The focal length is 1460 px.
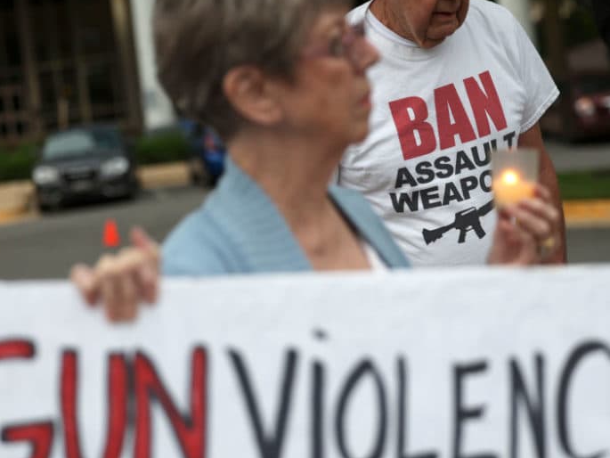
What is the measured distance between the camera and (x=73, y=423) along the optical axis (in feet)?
6.66

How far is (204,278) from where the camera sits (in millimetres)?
2084

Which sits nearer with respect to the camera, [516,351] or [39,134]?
[516,351]

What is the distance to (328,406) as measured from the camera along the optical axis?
6.73 feet

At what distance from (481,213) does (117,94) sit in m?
41.1

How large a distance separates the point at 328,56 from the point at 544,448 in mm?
641

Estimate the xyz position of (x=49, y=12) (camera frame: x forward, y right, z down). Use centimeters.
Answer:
(4430, -775, -655)

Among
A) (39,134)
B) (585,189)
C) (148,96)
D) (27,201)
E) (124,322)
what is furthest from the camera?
(39,134)

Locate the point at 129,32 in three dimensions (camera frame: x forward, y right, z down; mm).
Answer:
(43431, -5217, -5840)

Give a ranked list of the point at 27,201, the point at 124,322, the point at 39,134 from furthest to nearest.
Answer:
the point at 39,134 > the point at 27,201 > the point at 124,322

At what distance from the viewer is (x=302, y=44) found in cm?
207

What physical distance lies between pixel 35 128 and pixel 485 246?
4086cm

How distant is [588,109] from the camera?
25.2 meters

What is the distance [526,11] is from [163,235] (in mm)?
14099

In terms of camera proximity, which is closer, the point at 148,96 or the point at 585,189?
the point at 585,189

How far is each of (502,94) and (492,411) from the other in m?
1.57

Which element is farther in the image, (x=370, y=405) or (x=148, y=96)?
(x=148, y=96)

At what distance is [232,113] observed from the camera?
216 centimetres

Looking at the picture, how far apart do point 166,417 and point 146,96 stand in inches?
1249

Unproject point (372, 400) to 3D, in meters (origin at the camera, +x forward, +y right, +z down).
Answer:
(2.06, 0.10, 0.24)

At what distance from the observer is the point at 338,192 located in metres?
2.43

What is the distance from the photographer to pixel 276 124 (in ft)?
7.07

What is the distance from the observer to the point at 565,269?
207cm
